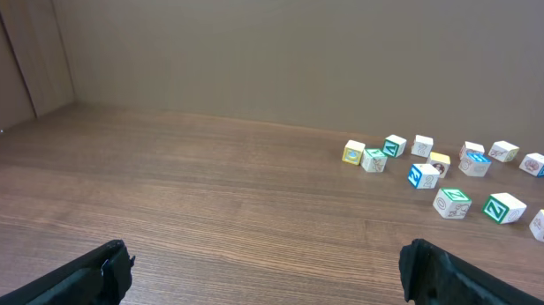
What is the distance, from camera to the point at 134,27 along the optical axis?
23.12 inches

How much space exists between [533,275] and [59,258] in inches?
20.29

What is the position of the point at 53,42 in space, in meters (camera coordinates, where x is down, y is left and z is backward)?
(-0.236, 0.468, -0.605)

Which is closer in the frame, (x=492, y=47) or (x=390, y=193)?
(x=390, y=193)

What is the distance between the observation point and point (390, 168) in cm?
50.7

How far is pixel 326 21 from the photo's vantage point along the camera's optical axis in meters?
0.533

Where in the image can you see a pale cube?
[543,223]

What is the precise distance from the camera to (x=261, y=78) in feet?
1.976

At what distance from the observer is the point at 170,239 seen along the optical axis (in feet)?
1.070

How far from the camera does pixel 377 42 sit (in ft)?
1.768

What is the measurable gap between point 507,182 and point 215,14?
0.612 m

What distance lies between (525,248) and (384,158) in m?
0.210

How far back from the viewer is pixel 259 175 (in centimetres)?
45.5

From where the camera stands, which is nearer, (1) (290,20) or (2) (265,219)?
(2) (265,219)

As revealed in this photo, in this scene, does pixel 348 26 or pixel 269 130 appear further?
pixel 269 130

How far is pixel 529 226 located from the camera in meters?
0.395

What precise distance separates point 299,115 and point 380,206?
28.8 cm

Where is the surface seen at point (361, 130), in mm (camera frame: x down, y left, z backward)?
(-47, -196, -630)
